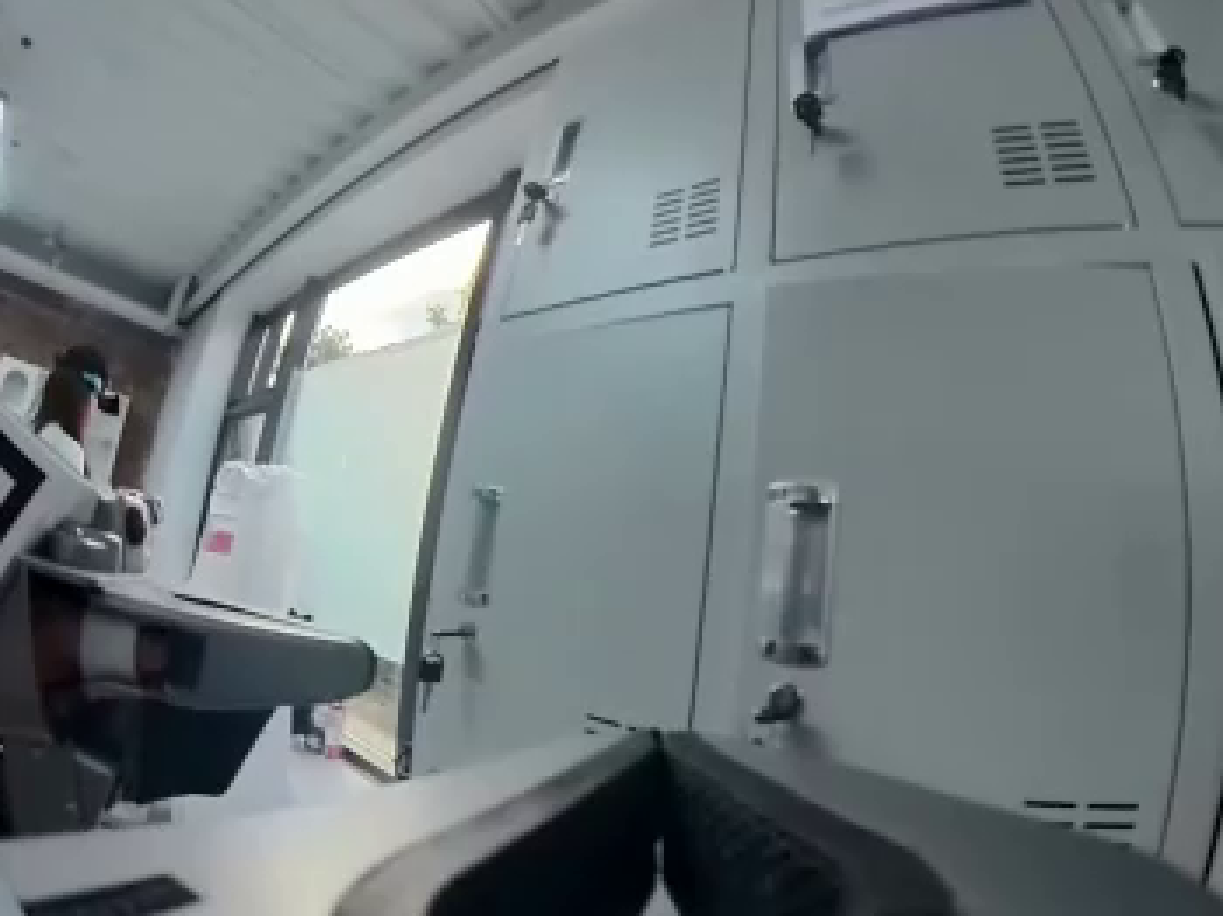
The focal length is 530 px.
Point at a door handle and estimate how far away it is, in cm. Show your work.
Position in the image: (798, 575)
Endpoints: (791, 666), (801, 481)
Size in pixels = sqrt((801 - 791)**2 + (666 - 481)**2) = 185 px
Real size ~ 11.4 cm
Depth = focal length * real size / size in pixels = 530 * 11.4 / 185 = 32.7 cm
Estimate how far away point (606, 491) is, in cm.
40.6
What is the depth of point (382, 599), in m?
1.727
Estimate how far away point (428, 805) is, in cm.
6.5
